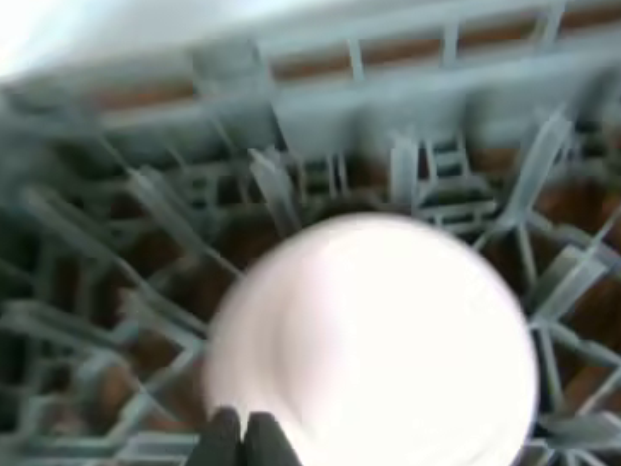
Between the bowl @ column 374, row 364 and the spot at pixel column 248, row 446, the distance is 11.2 cm.
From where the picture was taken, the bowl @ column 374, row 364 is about 18.6 cm away.
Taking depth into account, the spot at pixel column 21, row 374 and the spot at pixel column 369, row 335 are 19.5 cm apart.
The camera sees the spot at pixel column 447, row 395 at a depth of 18.0 cm.
